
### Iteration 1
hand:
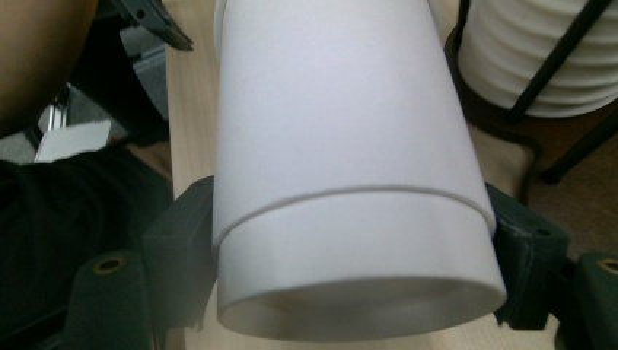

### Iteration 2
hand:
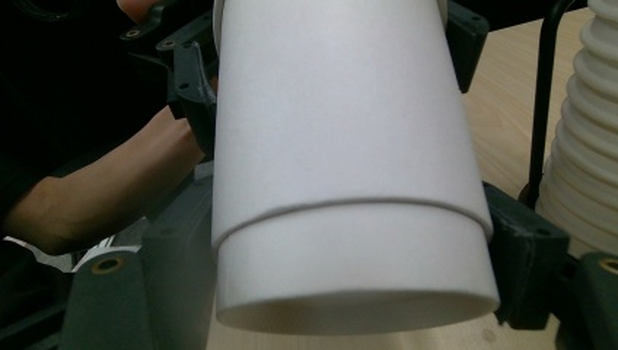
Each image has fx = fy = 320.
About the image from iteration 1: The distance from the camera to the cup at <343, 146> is 0.057 metres.
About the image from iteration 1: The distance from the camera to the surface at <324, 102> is 0.060 metres.
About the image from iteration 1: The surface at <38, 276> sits 0.228 metres from the camera.
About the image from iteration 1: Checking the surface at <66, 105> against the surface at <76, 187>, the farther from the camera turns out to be the surface at <66, 105>.
